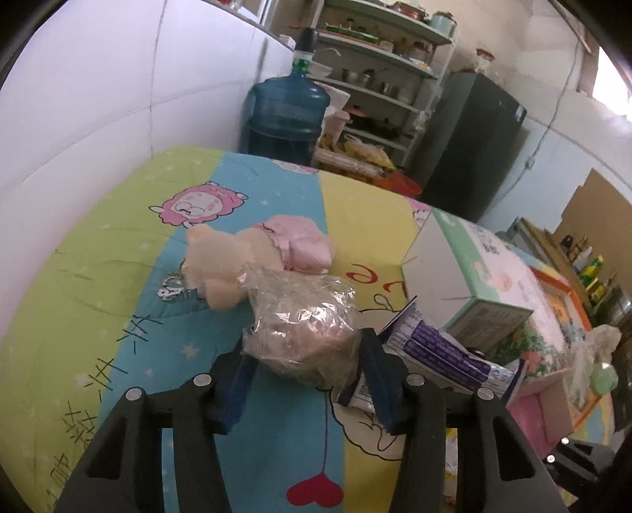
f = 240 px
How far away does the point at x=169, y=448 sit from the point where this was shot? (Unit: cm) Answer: That's 7.8 centimeters.
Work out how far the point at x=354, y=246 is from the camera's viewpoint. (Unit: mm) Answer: About 209 millimeters from the camera.
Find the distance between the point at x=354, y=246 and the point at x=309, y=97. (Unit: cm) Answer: Straight line: 70.7 centimeters.
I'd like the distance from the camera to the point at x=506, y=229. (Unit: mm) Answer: About 1516 millimeters.
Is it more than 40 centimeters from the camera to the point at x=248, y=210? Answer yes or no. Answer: No
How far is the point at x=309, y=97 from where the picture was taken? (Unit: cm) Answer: I'd say 65.5 centimeters.
